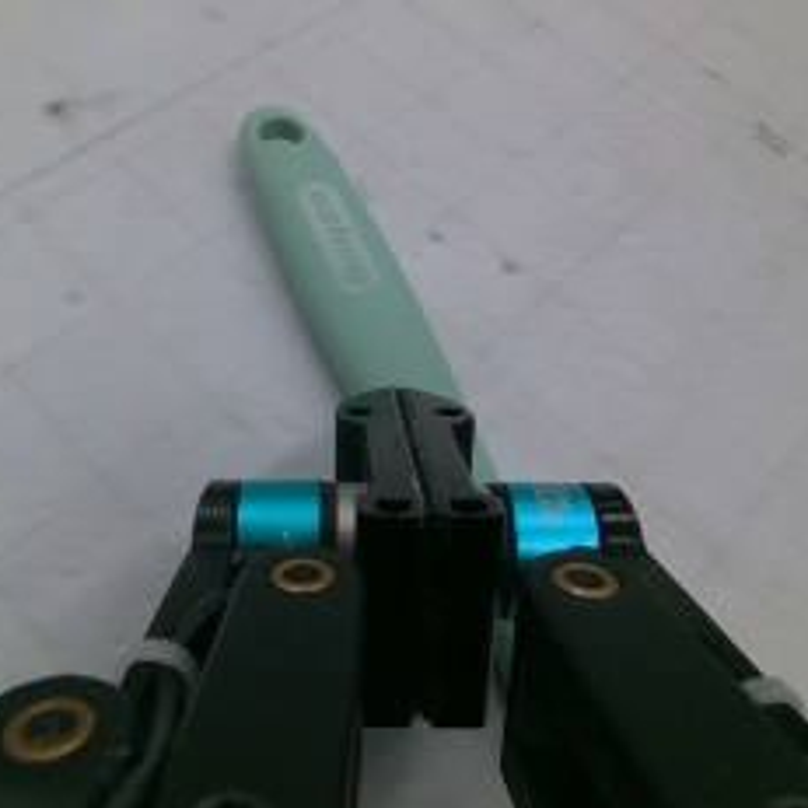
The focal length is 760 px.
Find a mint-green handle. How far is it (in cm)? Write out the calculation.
Position in the image: (358, 302)
Opposite edges: (295, 287), (386, 242)
Span in the image = sqrt((386 - 295)^2 + (287 - 242)^2) = 102 px
True span: about 1.6 cm
Depth = focal length * true span / span in the image = 760 * 1.6 / 102 = 11.9 cm
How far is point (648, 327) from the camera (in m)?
0.13
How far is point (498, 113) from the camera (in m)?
0.15
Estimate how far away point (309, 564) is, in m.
0.07
